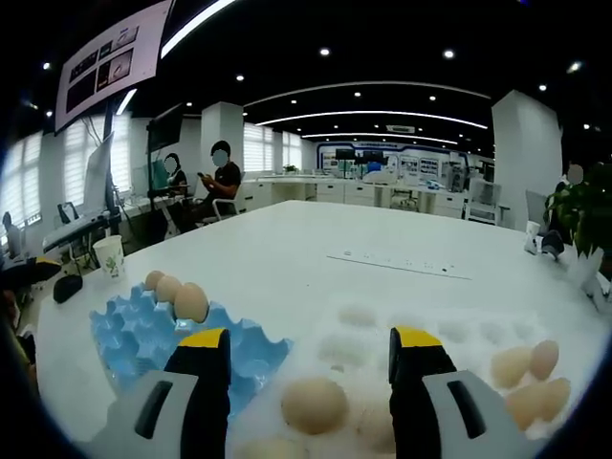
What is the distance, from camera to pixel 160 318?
0.512 feet

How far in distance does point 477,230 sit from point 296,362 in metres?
0.791

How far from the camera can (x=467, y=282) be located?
0.892 ft

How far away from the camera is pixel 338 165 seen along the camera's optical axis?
585.8 centimetres

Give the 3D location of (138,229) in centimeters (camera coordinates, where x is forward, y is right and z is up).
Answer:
(143.4, -166.1, 7.1)

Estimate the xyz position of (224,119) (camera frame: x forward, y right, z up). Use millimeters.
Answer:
(3509, -1827, 2535)

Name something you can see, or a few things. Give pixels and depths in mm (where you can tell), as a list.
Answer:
- egg (313, 405): 87 mm
- white tray (469, 348)

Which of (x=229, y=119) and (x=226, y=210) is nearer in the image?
(x=226, y=210)

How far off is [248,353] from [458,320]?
20.8cm

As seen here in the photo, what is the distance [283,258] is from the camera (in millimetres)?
388

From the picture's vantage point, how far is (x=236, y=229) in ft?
1.940

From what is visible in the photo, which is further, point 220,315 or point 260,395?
point 220,315

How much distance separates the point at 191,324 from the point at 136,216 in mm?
1966

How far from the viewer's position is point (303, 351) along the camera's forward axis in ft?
0.469

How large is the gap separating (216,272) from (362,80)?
13.708ft

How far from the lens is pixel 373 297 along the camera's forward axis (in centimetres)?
26.3

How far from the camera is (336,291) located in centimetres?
28.3

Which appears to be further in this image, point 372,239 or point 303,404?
point 372,239
